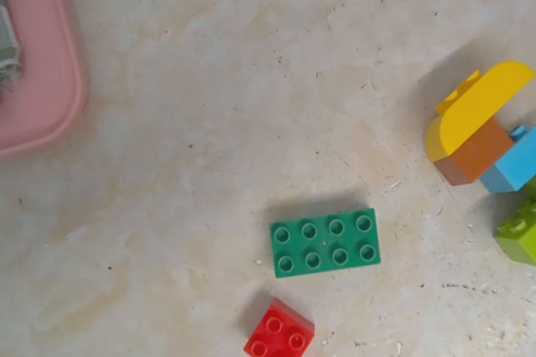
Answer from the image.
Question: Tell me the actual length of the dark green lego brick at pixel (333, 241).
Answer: 62 millimeters.

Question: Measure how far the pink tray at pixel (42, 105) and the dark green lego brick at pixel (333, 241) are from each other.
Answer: 197 millimeters.

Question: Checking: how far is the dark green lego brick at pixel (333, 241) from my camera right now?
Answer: 223 millimeters.

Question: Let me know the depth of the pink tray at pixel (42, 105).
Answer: 236 millimeters.

